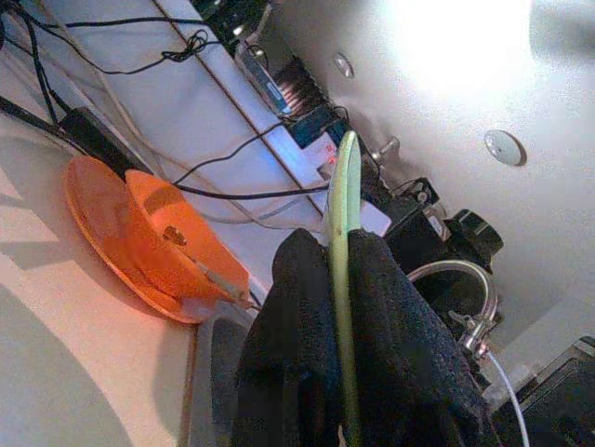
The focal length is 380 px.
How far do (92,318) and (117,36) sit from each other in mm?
410

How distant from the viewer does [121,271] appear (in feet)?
1.01

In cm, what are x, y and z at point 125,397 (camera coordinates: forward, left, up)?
(23.7, 11.1, -10.9)

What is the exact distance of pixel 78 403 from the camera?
0.20 m

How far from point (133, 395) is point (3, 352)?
84mm

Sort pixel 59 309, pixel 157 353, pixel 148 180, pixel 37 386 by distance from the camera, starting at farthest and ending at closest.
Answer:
1. pixel 148 180
2. pixel 157 353
3. pixel 59 309
4. pixel 37 386

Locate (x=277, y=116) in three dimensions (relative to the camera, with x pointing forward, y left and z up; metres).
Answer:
(0.559, 0.035, 0.161)

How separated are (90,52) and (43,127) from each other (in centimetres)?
17.4

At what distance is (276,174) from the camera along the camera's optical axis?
593 millimetres

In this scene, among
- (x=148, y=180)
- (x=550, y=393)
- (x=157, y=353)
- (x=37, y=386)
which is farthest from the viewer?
(x=550, y=393)

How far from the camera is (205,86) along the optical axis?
54.5 cm

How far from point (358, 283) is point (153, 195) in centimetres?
40.0

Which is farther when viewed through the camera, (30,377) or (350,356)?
(30,377)

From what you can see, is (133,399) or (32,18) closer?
(133,399)

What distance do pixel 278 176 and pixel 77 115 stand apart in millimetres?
281

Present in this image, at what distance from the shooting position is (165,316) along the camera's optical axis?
355 mm

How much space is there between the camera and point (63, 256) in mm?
280

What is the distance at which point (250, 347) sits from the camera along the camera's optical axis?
0.07 meters

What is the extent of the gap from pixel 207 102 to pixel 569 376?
0.74 metres

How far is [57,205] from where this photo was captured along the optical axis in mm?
320

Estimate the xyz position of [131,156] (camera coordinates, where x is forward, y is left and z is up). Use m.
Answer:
(0.513, 0.232, 0.094)

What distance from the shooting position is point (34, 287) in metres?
0.23

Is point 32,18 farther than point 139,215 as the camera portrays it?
Yes
